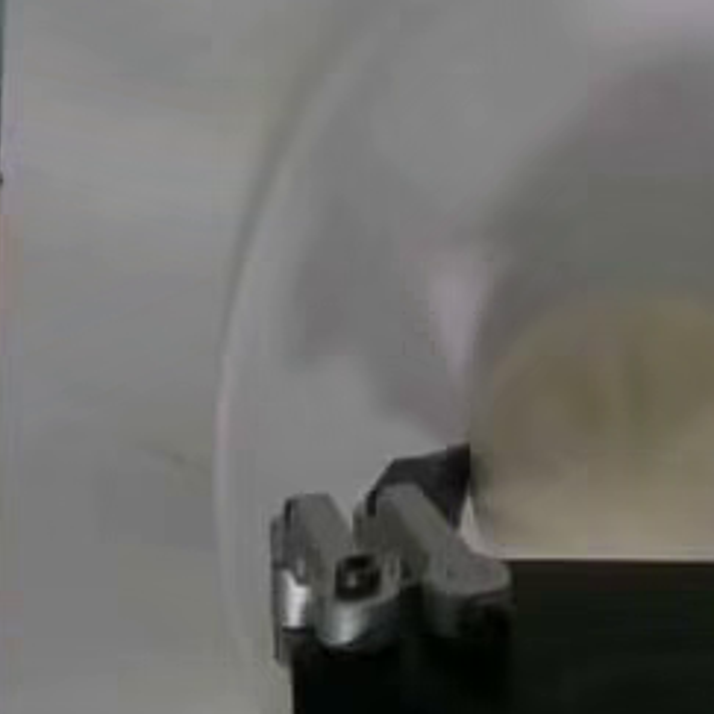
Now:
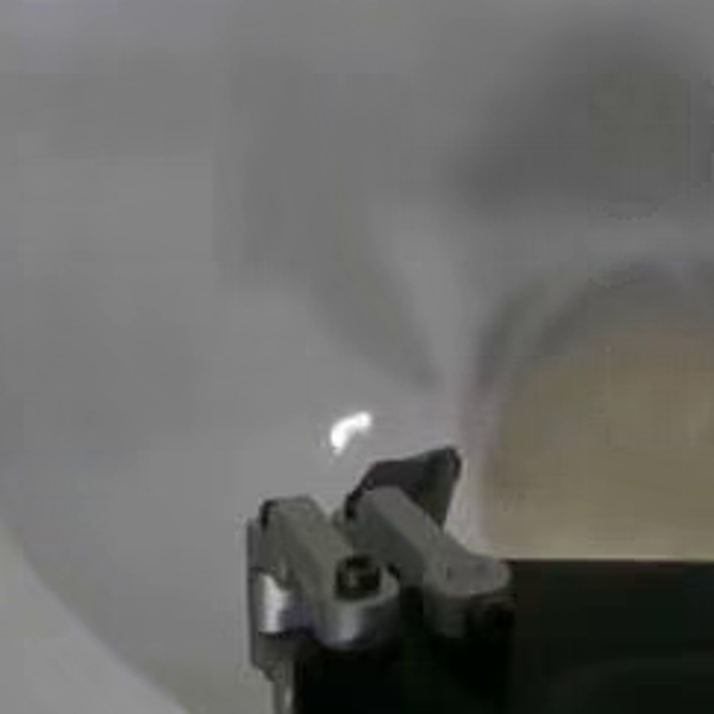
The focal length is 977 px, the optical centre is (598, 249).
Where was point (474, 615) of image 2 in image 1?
on the gripper
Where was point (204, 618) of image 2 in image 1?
out of view
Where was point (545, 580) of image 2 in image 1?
on the gripper
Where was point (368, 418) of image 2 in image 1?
hidden
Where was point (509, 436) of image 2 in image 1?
out of view
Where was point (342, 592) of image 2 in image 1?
on the gripper
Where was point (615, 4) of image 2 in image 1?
out of view
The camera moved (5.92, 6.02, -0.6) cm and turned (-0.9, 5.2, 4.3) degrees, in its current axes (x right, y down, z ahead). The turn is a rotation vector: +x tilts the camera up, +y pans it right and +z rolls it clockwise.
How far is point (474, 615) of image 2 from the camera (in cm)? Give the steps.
Same point in image 1: it moves with the camera, so can't triangulate
Estimated depth ≈ 14.6 cm
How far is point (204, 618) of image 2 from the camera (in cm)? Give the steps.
Same point in image 1: out of view, so can't triangulate
Estimated depth ≈ 25.0 cm
